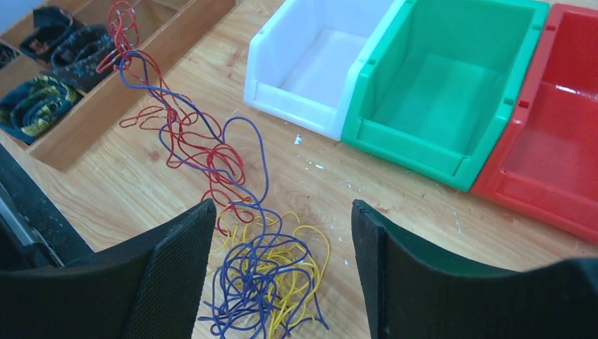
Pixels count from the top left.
Someone sharing the camera's viewpoint is told to glance toward the red bin @ (544, 134). With 12 o'clock straight ahead, should they glance nearer 9 o'clock or 3 o'clock?
Answer: 3 o'clock
Which way should the camera pan to bring the green bin @ (443, 73) to the middle of the frame: right or left?
Answer: Right
Pushing it toward the image centre, which direction does the green bin @ (443, 73) go: left or right?
Answer: Left
If we cropped this photo down to only its left half, would the part of the red bin @ (544, 134) still be in it?
Answer: No
